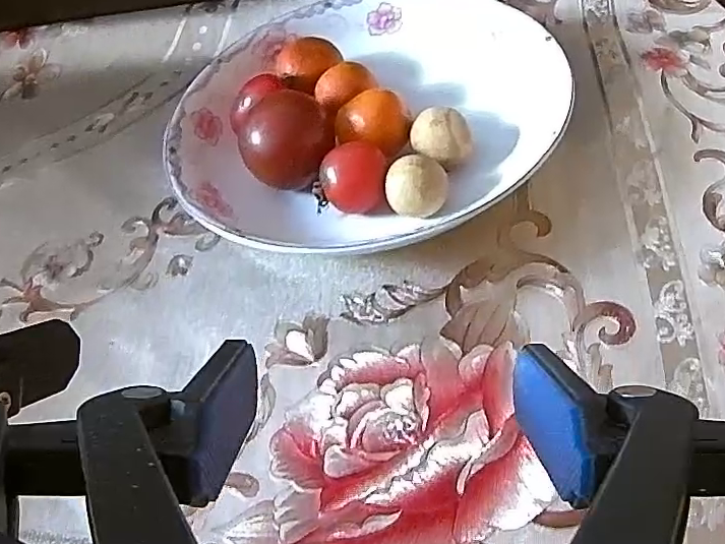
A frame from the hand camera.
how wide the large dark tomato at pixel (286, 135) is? For the large dark tomato at pixel (286, 135), the width is 3.7 cm.
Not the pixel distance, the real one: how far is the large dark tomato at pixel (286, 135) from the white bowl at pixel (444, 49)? The segment joining the large dark tomato at pixel (286, 135) and the white bowl at pixel (444, 49) has a length of 11.2 cm.
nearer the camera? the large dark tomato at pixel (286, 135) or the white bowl Between the large dark tomato at pixel (286, 135) and the white bowl, the one that comes first in depth is the large dark tomato.
